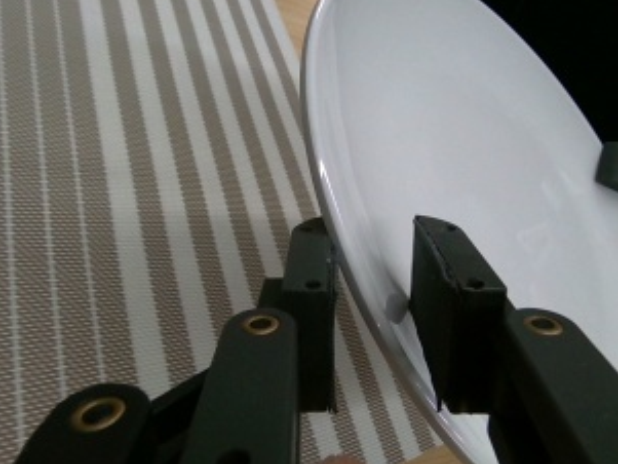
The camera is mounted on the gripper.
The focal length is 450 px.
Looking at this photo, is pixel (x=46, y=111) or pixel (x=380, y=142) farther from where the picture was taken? pixel (x=46, y=111)
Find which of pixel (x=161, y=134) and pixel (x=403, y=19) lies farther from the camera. pixel (x=161, y=134)
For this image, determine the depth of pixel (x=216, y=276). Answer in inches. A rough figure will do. 8
